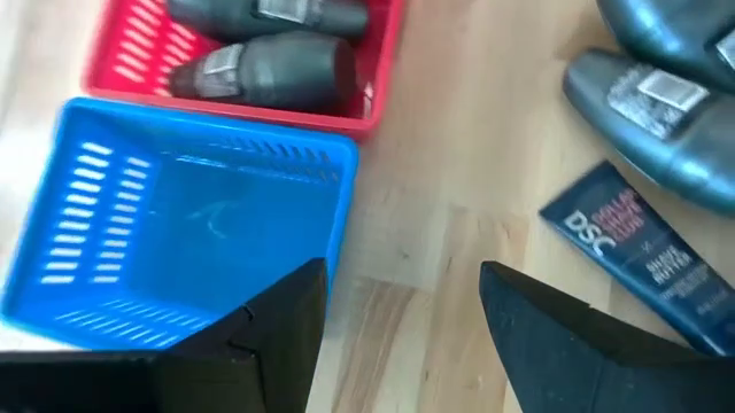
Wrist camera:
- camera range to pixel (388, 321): 205 millimetres
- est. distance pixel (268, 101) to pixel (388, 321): 135 millimetres
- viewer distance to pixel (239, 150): 197 millimetres
